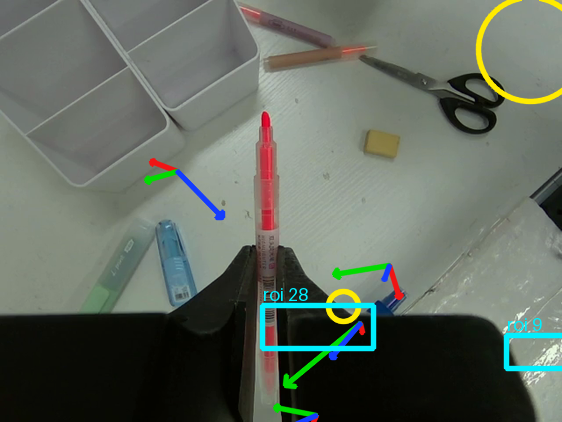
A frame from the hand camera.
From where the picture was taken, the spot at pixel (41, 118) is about 295 millimeters away.
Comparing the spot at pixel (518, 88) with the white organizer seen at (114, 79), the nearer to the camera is the white organizer seen at (114, 79).
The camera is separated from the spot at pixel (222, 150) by 348 millimeters.
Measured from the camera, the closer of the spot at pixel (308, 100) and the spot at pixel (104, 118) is the spot at pixel (104, 118).
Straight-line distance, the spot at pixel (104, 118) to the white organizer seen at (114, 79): 47 millimeters.
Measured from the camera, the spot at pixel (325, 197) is 353 millimeters away.
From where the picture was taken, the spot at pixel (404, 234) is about 357 millimeters away.
